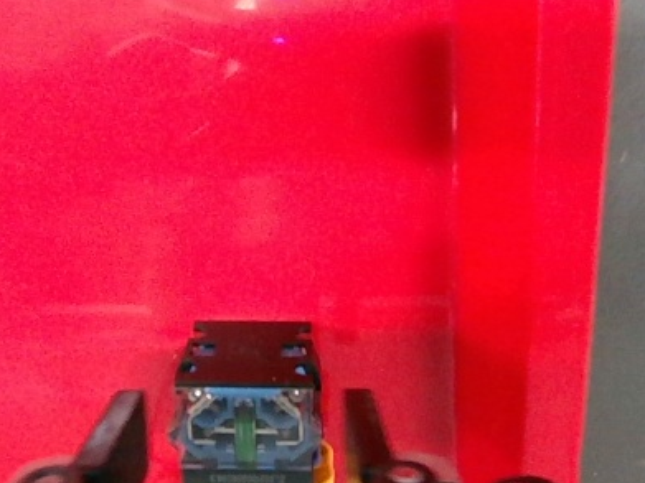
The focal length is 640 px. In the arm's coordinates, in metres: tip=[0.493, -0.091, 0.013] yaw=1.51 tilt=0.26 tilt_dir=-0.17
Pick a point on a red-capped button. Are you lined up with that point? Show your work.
Red-capped button: at (249, 384)
Spot straight below the gripper: (245, 451)
Offset right in the image ≈ 0.003 m
Offset up in the image ≈ 0.025 m
Image right, in the arm's axes = (cos(yaw), sin(yaw)) = (cos(1.51), sin(1.51)) = (0.061, 0.998)
Image up, in the arm's axes = (-sin(yaw), cos(yaw)) = (-0.998, 0.061)
Move = offset right × image right + offset up × image up = 0.003 × (0.061, 0.998) + 0.025 × (-0.998, 0.061) = (-0.025, 0.005) m
Goal = tip + move = (0.493, -0.091) + (-0.025, 0.005) = (0.468, -0.086) m
Length of the move = √((-0.025)² + 0.005²) = 0.025 m
Lined up (within 0.02 m)? 0.025 ≥ 0.02, so no
